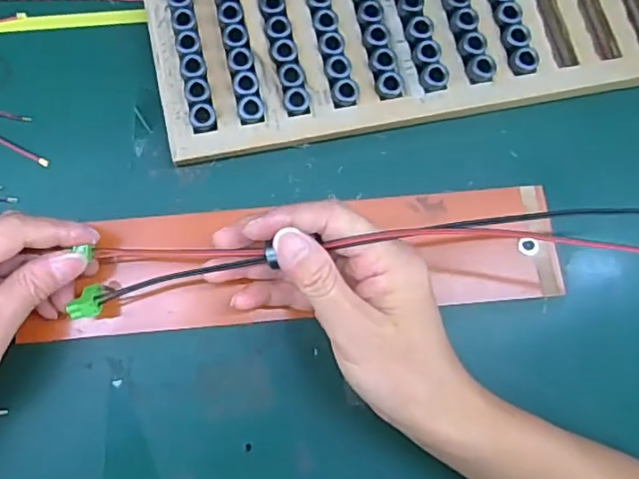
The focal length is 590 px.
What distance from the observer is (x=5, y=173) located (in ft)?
1.238

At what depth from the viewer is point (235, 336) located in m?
0.386

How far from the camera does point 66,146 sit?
387mm

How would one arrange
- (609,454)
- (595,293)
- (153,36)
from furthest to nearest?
(595,293) → (153,36) → (609,454)

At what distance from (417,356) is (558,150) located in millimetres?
204

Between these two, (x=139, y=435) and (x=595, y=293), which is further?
(x=595, y=293)

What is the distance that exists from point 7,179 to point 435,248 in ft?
0.948

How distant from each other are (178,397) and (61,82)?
0.229 metres

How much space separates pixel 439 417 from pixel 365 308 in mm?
64

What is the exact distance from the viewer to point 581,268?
1.384ft

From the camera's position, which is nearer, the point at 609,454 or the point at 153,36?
the point at 609,454

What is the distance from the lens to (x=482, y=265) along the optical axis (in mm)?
404

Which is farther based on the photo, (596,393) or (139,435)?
(596,393)

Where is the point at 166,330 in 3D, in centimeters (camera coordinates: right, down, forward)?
(-9.7, 5.5, 37.2)

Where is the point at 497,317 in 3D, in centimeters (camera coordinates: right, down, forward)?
(11.1, 4.6, 41.1)

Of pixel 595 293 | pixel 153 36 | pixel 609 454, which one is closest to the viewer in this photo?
pixel 609 454

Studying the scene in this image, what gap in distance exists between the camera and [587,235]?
17.21 inches

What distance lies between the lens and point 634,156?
44.1cm

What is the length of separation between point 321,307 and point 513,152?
7.88 inches

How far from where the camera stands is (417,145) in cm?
41.6

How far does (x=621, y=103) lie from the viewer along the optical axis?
1.423 ft

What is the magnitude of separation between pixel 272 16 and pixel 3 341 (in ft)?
0.849

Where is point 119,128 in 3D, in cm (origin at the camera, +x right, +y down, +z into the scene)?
(-14.1, -7.8, 39.4)
